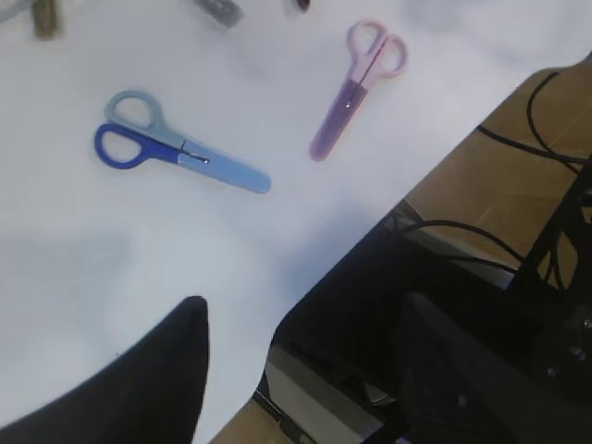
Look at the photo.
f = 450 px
| straight-line distance the surface at (138, 90) to the blue scissors at (177, 153) (meters) | 0.05 |
| the surface at (215, 177) depth estimate (meters) | 0.33 |
| direct distance the surface at (536, 22)–the surface at (210, 256) (meters) | 0.36 |
| camera-to-blue scissors at (177, 153) distance (meters) | 0.32 |
| farther one between the surface at (536, 22) and the surface at (306, 19) | surface at (536, 22) |
| estimated depth of the surface at (138, 90) (meters) | 0.32 |
| foreground pick, the surface at (104, 374) vs the surface at (5, 53) | surface at (104, 374) |
| range the surface at (104, 374) to the surface at (5, 53) (meters) | 0.30 |
